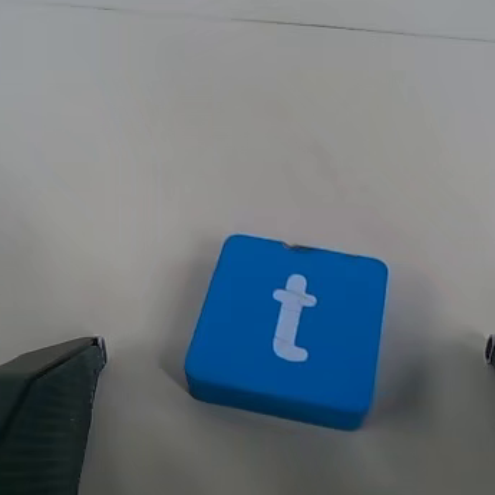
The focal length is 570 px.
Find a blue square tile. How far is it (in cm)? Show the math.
Pixel: (284, 345)
Endpoints: (200, 313), (378, 347)
Size in the image = sqrt((378 - 200)^2 + (347 - 313)^2) = 181 px
True size ≈ 3.1 cm
Depth = focal length * true size / size in the image = 570 * 3.1 / 181 = 9.8 cm
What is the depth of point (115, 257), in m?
0.12
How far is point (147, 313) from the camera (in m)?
0.11
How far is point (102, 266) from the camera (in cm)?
11.6
